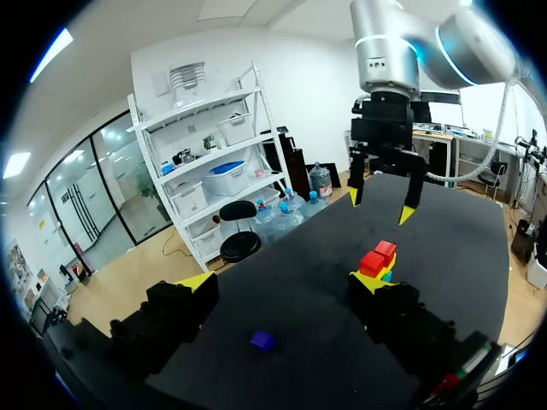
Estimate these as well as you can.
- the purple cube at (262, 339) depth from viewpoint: 25.5 cm
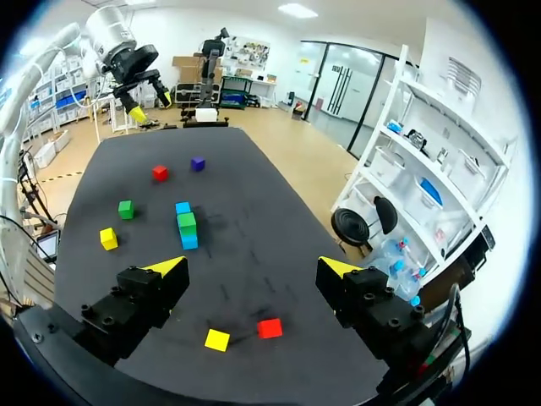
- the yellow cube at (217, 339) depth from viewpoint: 18.8 cm
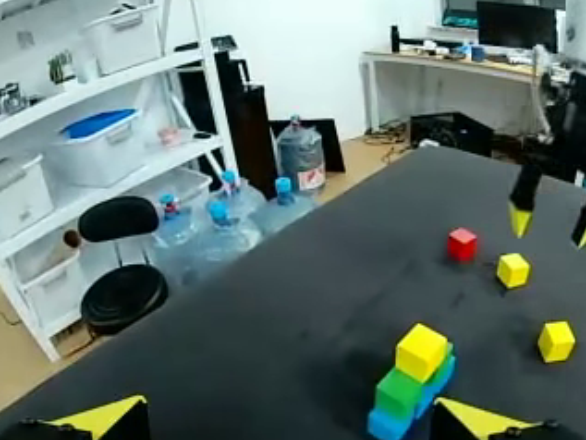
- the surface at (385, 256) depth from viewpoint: 53.5 cm
